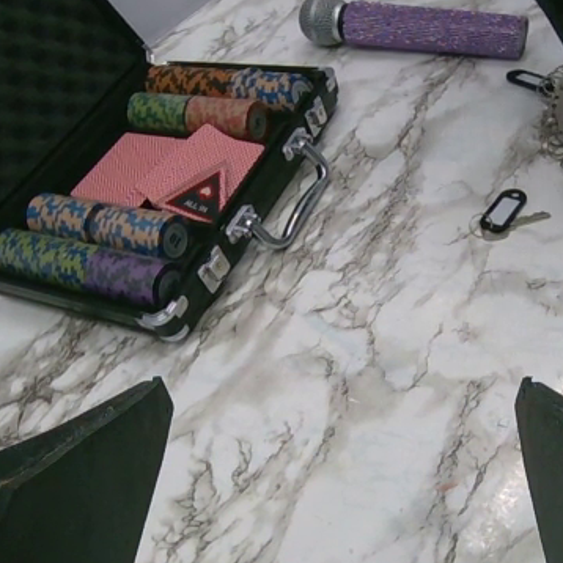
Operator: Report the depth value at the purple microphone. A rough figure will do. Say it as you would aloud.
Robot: Sixty-three centimetres
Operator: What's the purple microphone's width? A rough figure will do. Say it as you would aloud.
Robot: Four centimetres
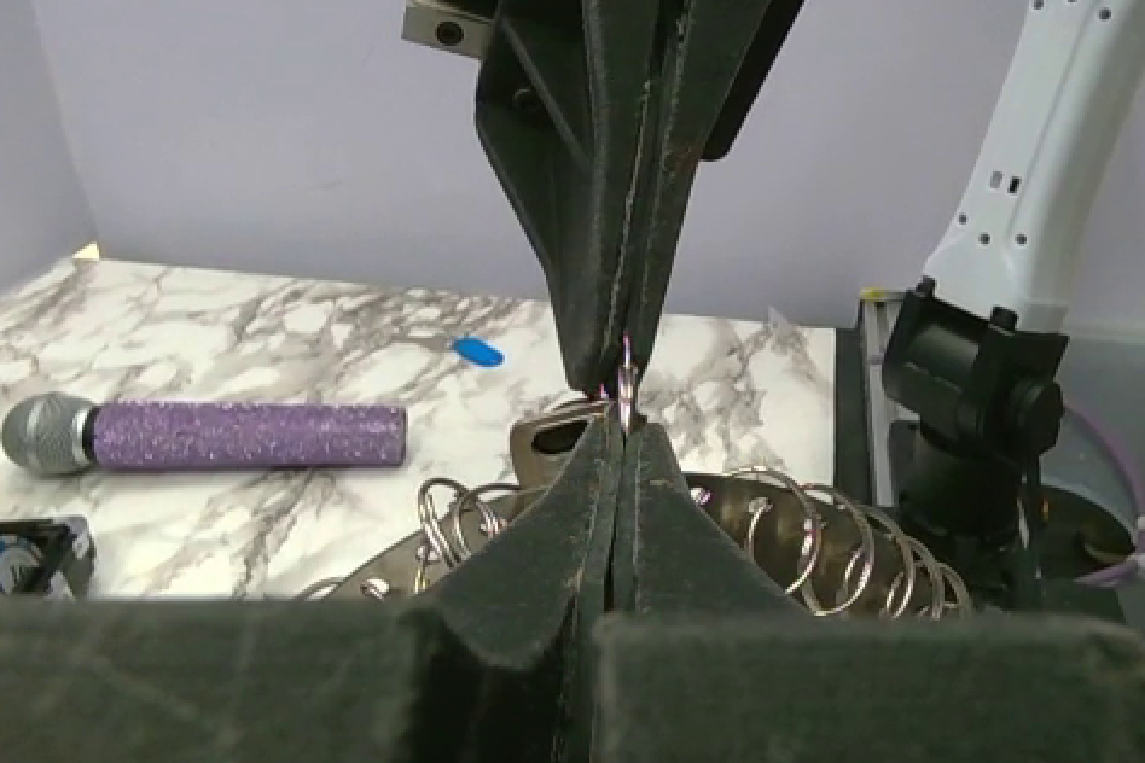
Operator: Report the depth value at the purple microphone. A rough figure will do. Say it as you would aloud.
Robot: Fifty-seven centimetres
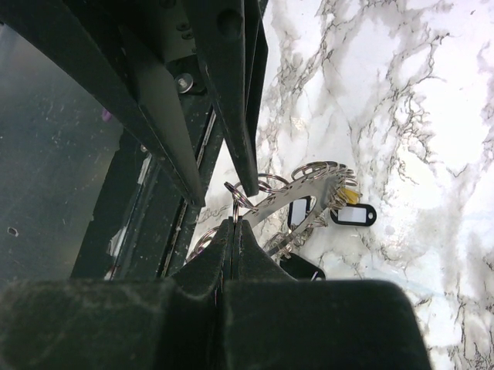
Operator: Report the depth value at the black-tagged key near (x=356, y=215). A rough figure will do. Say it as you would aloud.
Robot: Thirty centimetres
